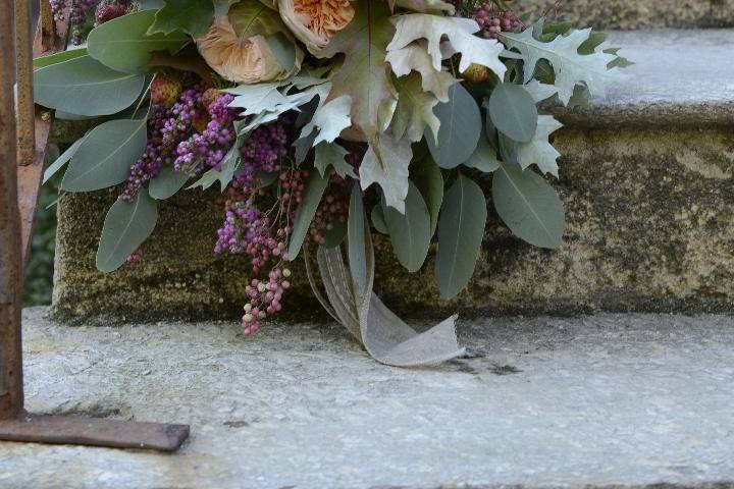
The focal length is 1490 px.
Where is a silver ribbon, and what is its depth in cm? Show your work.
Pixel: (377, 316)
Endpoints: (304, 257), (444, 361)
Size in the image = sqrt((444 - 304)^2 + (361 - 257)^2) = 174 px
Real size: about 11.8 cm
Depth = focal length * real size / size in the image = 1490 * 11.8 / 174 = 101.0 cm
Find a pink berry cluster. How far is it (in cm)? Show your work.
Pixel: (185, 136)
Endpoints: (122, 193), (230, 95)
Size in the image = sqrt((230 - 122)^2 + (193 - 95)^2) = 146 px
Real size: about 9.5 cm
Depth = focal length * real size / size in the image = 1490 * 9.5 / 146 = 97.0 cm
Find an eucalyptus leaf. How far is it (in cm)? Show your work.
Pixel: (460, 235)
Endpoints: (450, 297), (468, 177)
Size in the image = sqrt((468 - 450)^2 + (297 - 177)^2) = 121 px
Real size: about 8.1 cm
Depth = focal length * real size / size in the image = 1490 * 8.1 / 121 = 99.7 cm
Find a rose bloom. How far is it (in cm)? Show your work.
Pixel: (241, 54)
Endpoints: (199, 38), (287, 75)
Size in the image = sqrt((287 - 199)^2 + (75 - 38)^2) = 95 px
Real size: about 6.2 cm
Depth = focal length * real size / size in the image = 1490 * 6.2 / 95 = 97.2 cm
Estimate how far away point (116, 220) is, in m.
0.991
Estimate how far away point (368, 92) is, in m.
0.922
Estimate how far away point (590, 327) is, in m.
1.041
